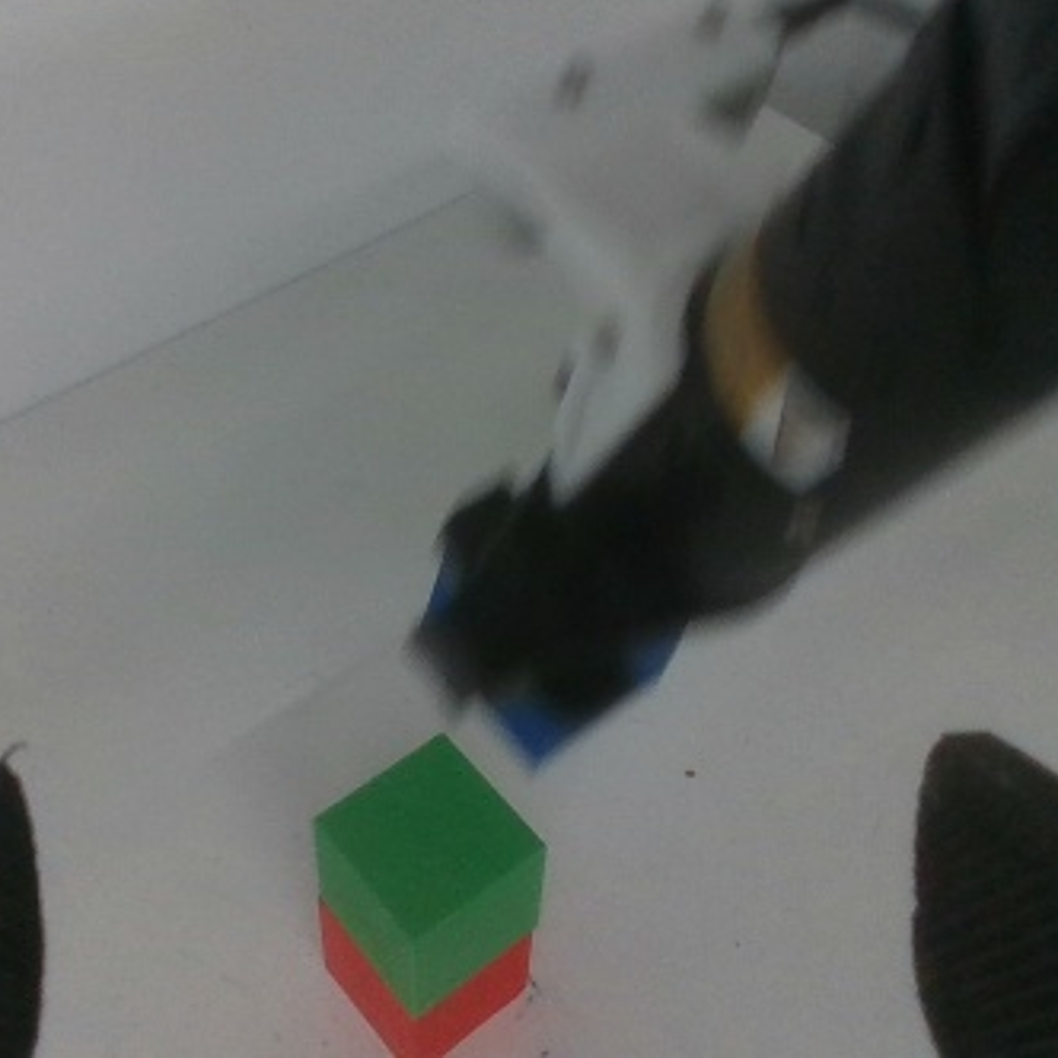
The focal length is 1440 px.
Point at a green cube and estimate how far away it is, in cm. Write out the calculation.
Location: (425, 846)
Opposite edges: (367, 784), (495, 955)
Apparent size = √((495 − 367)² + (955 − 784)²) = 214 px
True size ≈ 6.9 cm
Depth = focal length × true size / apparent size = 1440 × 6.9 / 214 = 46.4 cm
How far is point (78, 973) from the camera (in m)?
0.514
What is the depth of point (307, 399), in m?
0.716
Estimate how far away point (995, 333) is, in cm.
21.0
